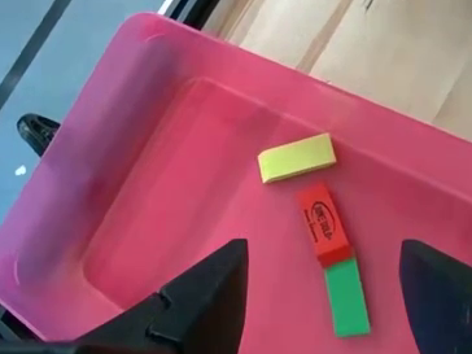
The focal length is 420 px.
- Whether the green eraser at [349, 313] is to the gripper's right.
[1] No
[2] Yes
- 2
- How much lateral travel brings the tool tip in line with the yellowish eraser at [300, 157]?
- 0.7 cm to the left
- Which way must you shift to be aligned with the pink bin at [144, 191]: left or right?
[1] left
[2] right
- 1
- How far does the camera sit from the pink bin at [144, 191]?
[1] 29.9 cm
[2] 19.9 cm
[3] 44.9 cm
- 1
- How far does the hand have to reach forward to get level with the green eraser at [349, 313]?
[1] 15.6 cm
[2] 10.3 cm
- 2
